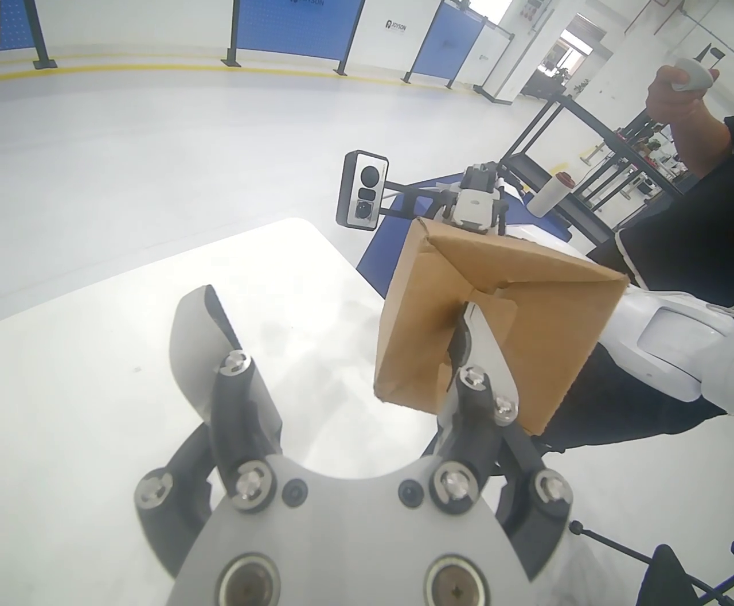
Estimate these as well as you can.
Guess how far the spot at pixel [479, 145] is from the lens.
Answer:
Around 144.5 inches.
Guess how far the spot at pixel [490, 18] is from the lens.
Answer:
Around 165.3 inches.
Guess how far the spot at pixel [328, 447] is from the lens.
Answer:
Around 17.6 inches.
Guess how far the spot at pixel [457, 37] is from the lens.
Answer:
Around 150.7 inches.
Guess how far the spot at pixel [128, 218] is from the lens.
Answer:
Around 51.8 inches.
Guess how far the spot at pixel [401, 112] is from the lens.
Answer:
Around 131.4 inches.
